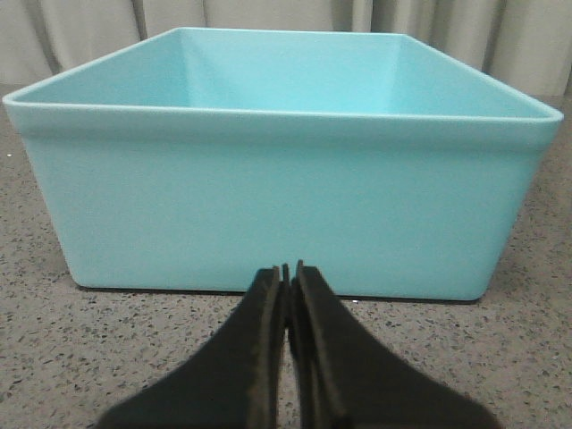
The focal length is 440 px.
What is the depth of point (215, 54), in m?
0.47
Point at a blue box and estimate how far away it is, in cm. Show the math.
Pixel: (286, 197)
Opposite edges: (27, 153), (535, 171)
Size in the image = √((535 - 27)² + (171 - 153)²) = 508 px
True size ≈ 22.3 cm
Depth = focal length × true size / size in the image = 440 × 22.3 / 508 = 19.3 cm
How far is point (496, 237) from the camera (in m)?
0.21
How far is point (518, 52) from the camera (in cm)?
65.3
